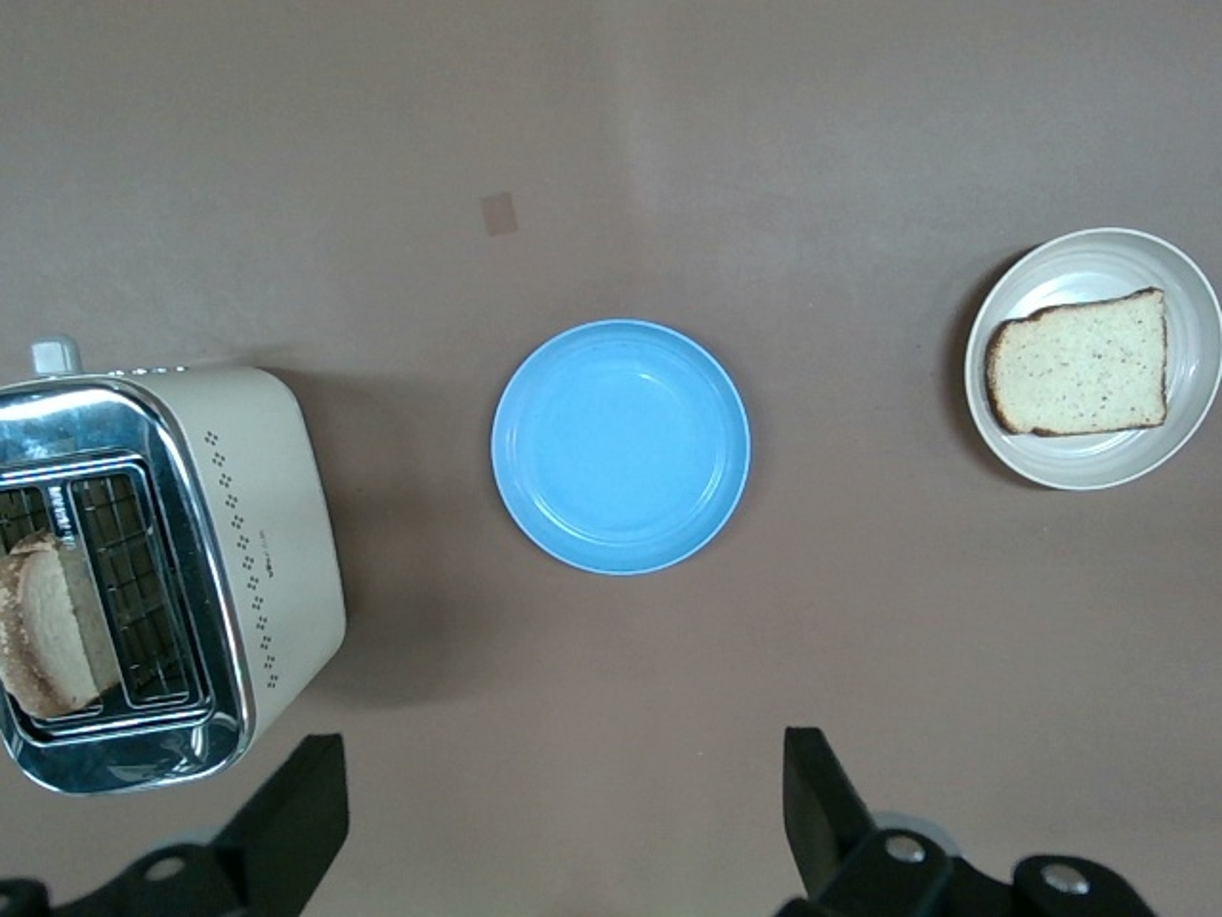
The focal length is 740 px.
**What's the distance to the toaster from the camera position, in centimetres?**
41.3

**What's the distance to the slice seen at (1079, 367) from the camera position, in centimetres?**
56.6

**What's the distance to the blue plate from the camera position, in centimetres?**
58.5

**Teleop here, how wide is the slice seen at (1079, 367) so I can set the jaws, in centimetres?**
9.8

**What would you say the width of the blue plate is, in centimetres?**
20.0

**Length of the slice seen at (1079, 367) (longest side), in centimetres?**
13.7

